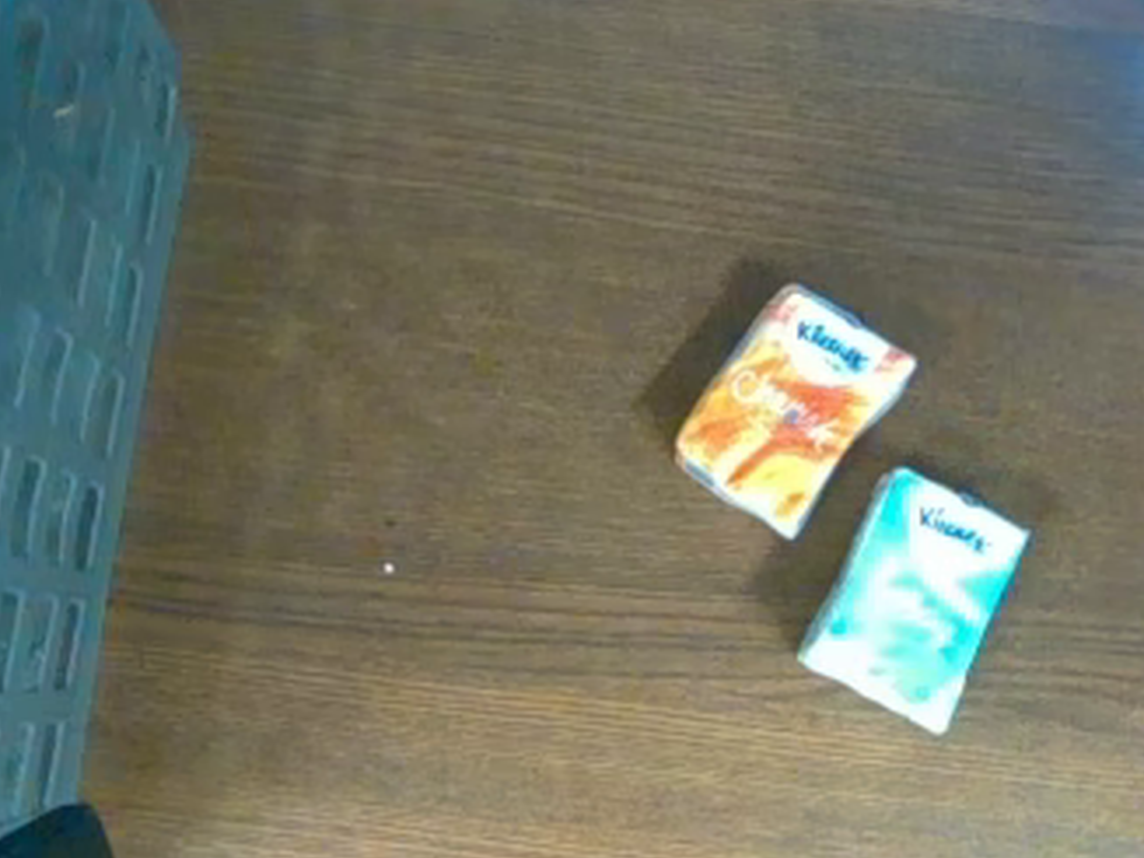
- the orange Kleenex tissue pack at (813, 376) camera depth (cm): 39.9
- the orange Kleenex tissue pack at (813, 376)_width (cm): 5.0
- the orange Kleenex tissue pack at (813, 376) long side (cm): 7.9
